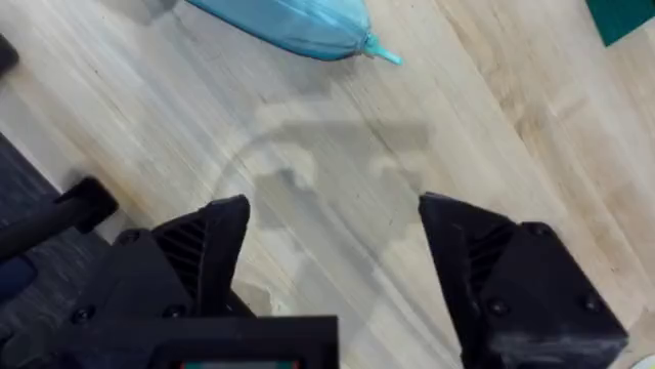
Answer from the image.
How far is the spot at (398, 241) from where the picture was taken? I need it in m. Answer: 0.452
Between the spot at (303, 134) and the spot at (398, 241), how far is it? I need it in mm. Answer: 171
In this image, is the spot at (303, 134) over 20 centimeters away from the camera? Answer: Yes.
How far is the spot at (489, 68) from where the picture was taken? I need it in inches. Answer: 16.6
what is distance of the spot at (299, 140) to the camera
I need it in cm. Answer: 41.9
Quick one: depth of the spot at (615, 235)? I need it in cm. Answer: 47.5
